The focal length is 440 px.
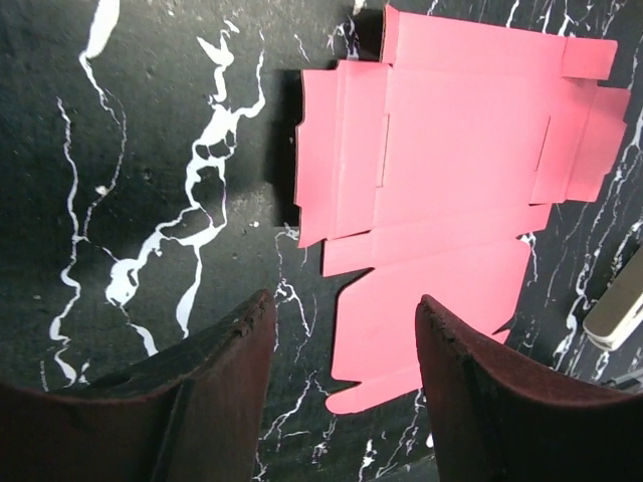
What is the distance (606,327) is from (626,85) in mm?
214

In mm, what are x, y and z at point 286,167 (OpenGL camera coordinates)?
(-15, 32, -190)

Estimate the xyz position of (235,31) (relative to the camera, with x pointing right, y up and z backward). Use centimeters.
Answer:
(-3.1, 7.6, -16.0)

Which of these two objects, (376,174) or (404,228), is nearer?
(376,174)

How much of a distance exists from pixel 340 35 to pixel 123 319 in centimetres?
14.7

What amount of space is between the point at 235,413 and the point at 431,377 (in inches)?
1.98

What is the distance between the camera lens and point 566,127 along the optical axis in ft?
0.88

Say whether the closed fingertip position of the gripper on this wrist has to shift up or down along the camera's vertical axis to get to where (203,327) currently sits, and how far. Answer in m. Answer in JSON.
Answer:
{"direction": "down", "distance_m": 0.021}

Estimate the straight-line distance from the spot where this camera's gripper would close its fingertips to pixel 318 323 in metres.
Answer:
0.09

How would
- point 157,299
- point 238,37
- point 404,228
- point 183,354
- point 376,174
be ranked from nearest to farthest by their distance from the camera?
point 183,354 → point 238,37 → point 157,299 → point 376,174 → point 404,228

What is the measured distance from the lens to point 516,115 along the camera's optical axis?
243 mm

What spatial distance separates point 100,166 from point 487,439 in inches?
5.86

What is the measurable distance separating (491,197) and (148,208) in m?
0.19

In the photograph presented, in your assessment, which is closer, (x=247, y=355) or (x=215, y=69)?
(x=247, y=355)

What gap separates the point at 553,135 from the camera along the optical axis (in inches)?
10.40

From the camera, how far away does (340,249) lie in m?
0.22

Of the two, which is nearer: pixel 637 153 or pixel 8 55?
pixel 8 55

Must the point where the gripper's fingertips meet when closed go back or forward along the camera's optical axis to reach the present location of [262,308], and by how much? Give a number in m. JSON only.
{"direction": "back", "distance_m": 0.023}

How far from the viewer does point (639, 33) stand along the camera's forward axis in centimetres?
26.9

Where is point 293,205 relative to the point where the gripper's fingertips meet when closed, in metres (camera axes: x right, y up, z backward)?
(-0.020, 0.035, -0.050)

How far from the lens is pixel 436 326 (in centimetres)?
10.7

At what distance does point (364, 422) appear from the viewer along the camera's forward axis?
0.29 metres

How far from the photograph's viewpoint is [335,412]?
269mm

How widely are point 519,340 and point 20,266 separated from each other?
1.113ft

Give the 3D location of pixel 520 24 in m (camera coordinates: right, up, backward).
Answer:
(0.105, 0.113, -0.220)

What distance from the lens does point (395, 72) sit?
0.642 feet

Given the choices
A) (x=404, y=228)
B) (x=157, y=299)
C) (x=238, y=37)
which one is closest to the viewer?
(x=238, y=37)
